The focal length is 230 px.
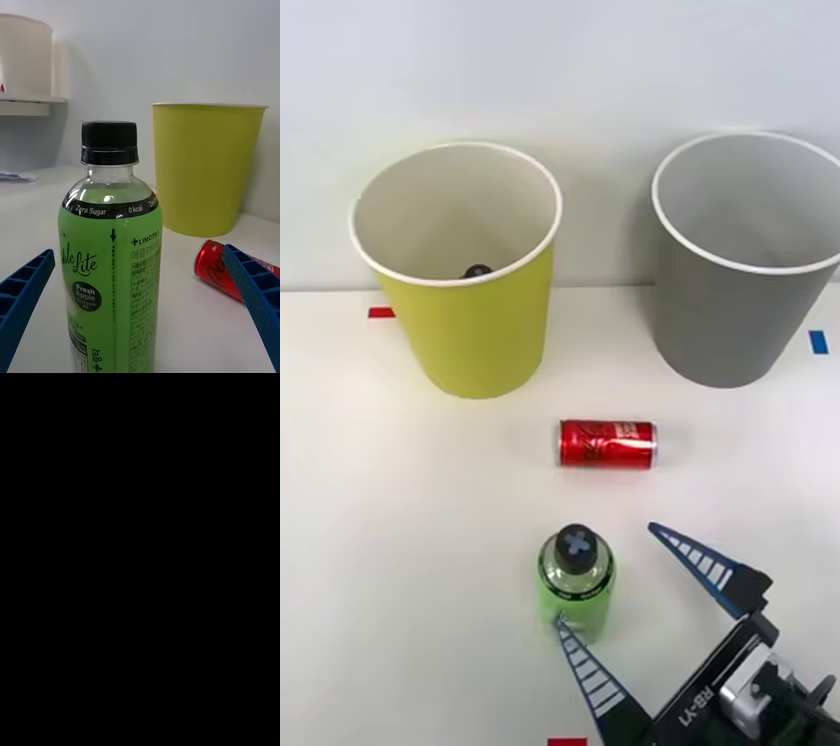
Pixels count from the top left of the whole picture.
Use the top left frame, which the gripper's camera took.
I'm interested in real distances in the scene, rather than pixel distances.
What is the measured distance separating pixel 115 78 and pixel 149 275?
69.1 cm

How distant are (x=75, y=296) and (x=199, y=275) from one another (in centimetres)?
20.6

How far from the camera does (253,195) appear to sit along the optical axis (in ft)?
1.648

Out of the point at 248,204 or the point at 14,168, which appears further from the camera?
the point at 14,168

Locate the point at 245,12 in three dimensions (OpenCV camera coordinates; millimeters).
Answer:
(204, -336, 437)

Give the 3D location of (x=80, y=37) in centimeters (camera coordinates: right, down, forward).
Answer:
(-19.8, -50.2, 76.0)

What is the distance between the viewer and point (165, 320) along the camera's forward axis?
24.5 cm

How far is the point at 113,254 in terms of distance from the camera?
0.382ft

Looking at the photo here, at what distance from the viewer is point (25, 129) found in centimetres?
112.1

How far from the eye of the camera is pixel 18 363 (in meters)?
0.202

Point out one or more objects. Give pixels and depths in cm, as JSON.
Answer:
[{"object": "white shelf", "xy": [26, 106], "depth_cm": 86.2}]

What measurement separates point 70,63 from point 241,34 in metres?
0.601

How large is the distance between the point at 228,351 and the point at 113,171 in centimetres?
21.2

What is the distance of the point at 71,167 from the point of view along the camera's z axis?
924mm

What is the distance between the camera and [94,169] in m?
0.122

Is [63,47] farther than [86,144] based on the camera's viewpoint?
Yes

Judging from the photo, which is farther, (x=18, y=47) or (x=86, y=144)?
(x=18, y=47)

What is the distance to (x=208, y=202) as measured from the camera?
394mm
